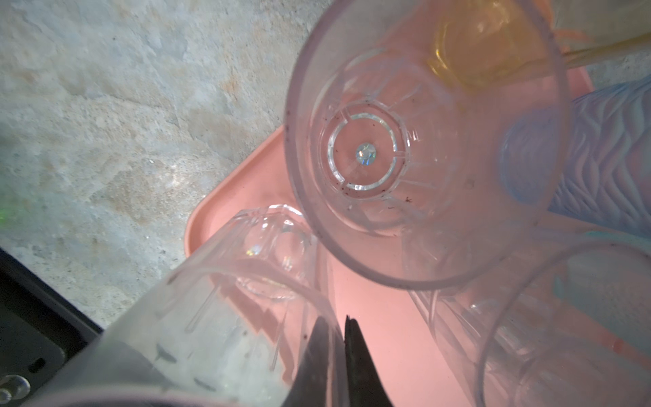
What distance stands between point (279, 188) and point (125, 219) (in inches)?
4.00

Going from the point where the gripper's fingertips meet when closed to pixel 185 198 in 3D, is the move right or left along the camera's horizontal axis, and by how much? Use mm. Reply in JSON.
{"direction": "left", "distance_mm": 95}

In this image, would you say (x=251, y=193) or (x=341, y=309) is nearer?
(x=251, y=193)

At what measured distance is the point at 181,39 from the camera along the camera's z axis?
5.30 inches

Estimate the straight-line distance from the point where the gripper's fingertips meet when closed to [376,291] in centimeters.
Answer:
8.3

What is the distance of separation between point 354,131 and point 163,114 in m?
0.12

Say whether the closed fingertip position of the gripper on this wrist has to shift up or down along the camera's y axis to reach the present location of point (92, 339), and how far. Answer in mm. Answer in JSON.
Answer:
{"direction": "down", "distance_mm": 35}

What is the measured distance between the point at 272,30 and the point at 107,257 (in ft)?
0.56

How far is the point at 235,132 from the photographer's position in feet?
0.48

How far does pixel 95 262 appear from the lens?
0.489 ft

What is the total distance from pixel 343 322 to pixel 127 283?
150 mm

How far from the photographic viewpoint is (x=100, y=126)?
0.452ft

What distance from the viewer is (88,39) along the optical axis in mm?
130

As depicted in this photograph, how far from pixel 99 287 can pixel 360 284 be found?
176mm

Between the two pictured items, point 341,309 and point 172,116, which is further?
point 341,309

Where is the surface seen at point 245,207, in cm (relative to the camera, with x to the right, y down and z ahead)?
(-5.5, 0.4, 14.8)

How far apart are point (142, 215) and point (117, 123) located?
0.178 feet

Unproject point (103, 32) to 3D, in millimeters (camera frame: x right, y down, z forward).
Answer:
(-130, -90, 130)

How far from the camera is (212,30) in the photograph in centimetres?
13.5

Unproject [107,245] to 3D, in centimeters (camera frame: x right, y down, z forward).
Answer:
(-14.6, 2.7, 14.8)

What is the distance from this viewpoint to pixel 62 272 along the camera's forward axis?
0.15 m

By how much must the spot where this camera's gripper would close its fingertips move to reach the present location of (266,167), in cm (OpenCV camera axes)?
(-4.2, -7.1, 5.1)

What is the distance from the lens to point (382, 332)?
17.7cm

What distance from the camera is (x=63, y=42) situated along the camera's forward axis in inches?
5.09

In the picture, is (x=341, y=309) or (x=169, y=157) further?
(x=341, y=309)
